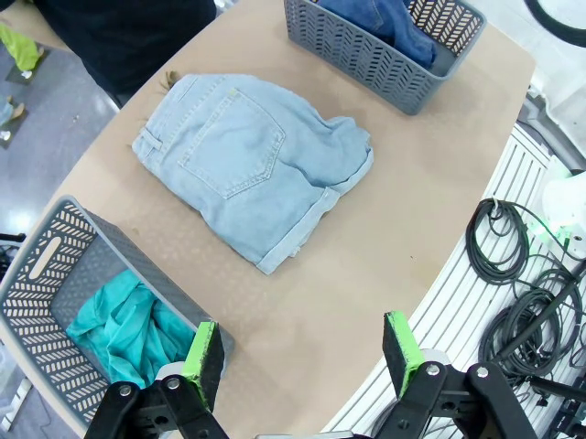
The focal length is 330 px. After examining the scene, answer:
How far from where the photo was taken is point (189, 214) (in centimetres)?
48.0

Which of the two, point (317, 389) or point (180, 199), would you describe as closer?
point (317, 389)

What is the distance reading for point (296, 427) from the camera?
0.417m

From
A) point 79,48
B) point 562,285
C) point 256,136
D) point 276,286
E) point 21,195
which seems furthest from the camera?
point 21,195

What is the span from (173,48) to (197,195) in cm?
40.3

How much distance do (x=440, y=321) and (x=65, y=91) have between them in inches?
83.59

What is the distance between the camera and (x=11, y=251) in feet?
4.334

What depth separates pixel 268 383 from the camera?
1.416 ft

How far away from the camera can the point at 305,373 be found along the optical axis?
1.427ft

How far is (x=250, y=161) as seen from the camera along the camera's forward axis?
411mm

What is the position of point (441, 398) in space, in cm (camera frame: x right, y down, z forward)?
(4.8, 5.7, 8.7)

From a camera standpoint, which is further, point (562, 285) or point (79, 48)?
point (562, 285)

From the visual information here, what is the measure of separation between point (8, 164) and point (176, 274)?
1.866m

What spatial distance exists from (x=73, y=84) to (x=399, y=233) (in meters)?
1.983

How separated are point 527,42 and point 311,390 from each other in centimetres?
188.6

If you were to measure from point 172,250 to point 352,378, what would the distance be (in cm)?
32.4

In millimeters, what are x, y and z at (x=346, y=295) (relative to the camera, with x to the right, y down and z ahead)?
(77, 106, 458)

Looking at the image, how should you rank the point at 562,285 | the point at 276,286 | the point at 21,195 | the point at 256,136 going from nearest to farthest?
1. the point at 256,136
2. the point at 276,286
3. the point at 562,285
4. the point at 21,195

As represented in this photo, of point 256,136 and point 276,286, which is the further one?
point 276,286

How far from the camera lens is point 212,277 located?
0.462m

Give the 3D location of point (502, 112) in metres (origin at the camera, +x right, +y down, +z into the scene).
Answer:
(0.405, -0.208, 0.524)

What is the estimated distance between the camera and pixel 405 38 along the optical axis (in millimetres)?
424

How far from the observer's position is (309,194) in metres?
0.428
